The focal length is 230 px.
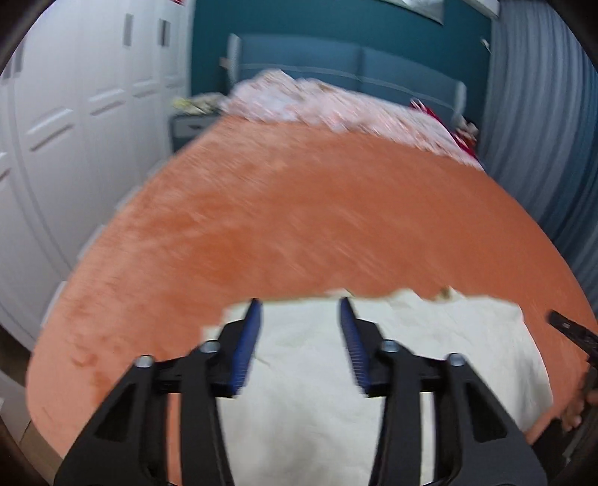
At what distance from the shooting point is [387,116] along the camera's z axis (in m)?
1.186

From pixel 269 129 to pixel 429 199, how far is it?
2.602 ft

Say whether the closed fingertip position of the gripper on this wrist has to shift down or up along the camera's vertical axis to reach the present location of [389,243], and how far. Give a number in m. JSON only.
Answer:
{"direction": "up", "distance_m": 0.033}

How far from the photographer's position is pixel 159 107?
4.032 feet

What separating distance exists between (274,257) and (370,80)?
5.426 ft

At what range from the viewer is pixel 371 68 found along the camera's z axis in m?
1.290

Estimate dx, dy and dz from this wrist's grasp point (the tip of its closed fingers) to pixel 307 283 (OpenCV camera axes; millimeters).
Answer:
(14, 29, 231)

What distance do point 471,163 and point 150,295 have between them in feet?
5.738

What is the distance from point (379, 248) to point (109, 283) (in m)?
0.513

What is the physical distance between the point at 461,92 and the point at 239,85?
5.955ft

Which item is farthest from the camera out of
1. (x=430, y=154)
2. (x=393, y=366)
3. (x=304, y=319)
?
(x=430, y=154)

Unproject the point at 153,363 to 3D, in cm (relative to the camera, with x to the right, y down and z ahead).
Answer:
(-5.2, 4.3, 6.2)

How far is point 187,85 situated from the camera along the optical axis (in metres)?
1.466

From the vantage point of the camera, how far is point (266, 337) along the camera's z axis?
0.264m

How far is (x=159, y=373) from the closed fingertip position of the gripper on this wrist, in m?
0.086

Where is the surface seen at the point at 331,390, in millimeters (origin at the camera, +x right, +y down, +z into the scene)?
(36, 163, 216)

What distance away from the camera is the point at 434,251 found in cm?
44.9

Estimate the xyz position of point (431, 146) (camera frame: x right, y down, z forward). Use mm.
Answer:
(838, -611, 1188)

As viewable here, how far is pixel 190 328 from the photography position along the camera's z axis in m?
0.273

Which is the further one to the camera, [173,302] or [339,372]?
[173,302]

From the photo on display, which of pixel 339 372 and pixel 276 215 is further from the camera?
pixel 276 215

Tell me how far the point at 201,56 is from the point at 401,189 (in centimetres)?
190.0

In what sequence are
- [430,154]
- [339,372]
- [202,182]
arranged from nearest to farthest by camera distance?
[339,372] < [202,182] < [430,154]

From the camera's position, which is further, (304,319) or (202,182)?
(202,182)

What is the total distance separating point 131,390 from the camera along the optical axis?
0.049m

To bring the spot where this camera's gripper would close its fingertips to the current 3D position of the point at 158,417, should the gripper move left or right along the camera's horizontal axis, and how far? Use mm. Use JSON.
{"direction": "left", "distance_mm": 45}

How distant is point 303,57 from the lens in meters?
1.253
